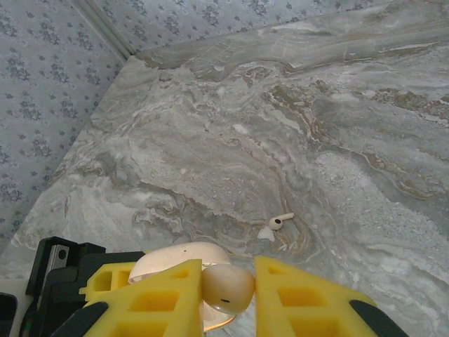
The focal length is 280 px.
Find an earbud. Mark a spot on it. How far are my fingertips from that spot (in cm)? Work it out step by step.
Where the fingertips would meet: pixel (228, 272), depth ~ 9.3 cm
Earbud: pixel (228, 283), depth ~ 8.3 cm
Ahead = object depth - fingertip depth = 8.3 - 9.3 = -1.0 cm
Right of the fingertips ~ 0.0 cm
Down from the fingertips ~ -0.1 cm
Distance = sqrt(ahead**2 + right**2 + down**2) = sqrt((-1.0)**2 + 0.0**2 + (-0.1)**2) = 1.0 cm
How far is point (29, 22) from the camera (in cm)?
59.9
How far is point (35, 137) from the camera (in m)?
0.625
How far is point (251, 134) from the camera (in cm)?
42.3
